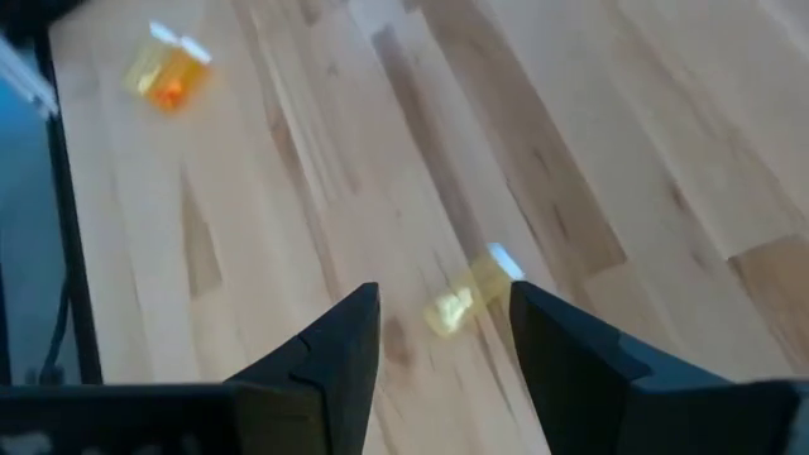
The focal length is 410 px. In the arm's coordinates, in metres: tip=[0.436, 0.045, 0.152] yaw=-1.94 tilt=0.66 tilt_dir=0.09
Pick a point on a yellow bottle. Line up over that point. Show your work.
Yellow bottle: at (467, 301)
Spot straight below the gripper: (511, 311)
Gap right in the image ~ -0.026 m
Gap up in the image ~ 0.006 m
Image right, in the arm's axes = (cos(yaw), sin(yaw)) = (cos(-1.94), sin(-1.94)) = (-0.361, -0.933)
Image up, in the arm's axes = (-sin(yaw), cos(yaw)) = (0.933, -0.361)
Move = gap right * image right + gap up * image up = -0.026 * (-0.361, -0.933) + 0.006 * (0.933, -0.361) = (0.015, 0.022) m
New position = tip + move = (0.436, 0.045) + (0.015, 0.022) = (0.451, 0.067) m
Distance to move = sqrt(0.015**2 + 0.022**2) = 0.027 m
Lined up before moving (within 0.02 m)? 0.027 >= 0.02, so no
